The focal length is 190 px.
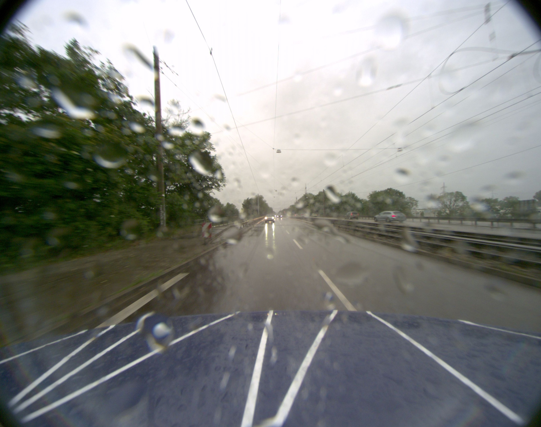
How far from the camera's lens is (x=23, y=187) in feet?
16.4

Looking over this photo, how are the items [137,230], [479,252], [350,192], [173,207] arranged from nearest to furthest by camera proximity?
1. [479,252]
2. [137,230]
3. [173,207]
4. [350,192]

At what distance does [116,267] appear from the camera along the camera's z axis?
595 cm

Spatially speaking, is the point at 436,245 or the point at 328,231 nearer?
the point at 436,245

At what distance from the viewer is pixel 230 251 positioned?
31.7ft

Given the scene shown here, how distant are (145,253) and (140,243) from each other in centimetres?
202

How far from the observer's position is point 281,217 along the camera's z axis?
260 feet

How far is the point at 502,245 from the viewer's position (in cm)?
845

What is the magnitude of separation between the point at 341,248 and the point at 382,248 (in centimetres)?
166

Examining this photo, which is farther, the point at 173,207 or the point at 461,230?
the point at 461,230

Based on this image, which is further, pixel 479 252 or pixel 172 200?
pixel 172 200

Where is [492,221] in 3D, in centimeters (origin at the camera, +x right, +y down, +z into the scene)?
(2294, 58, 1975)

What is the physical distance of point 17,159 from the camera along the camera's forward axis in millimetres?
5303

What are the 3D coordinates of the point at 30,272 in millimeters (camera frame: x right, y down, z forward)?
(-6837, 1621, 5385)

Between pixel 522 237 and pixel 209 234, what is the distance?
18.2 metres

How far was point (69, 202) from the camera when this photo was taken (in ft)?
22.6

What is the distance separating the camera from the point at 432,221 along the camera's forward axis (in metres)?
22.6

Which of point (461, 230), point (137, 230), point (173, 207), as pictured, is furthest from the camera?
point (461, 230)

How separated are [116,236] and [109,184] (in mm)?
2902

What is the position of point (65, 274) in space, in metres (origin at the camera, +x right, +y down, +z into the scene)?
(-5.77, 1.65, 5.31)

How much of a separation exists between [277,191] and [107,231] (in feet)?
153

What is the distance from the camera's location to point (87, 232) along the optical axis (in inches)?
267

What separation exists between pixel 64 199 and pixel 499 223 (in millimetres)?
27925
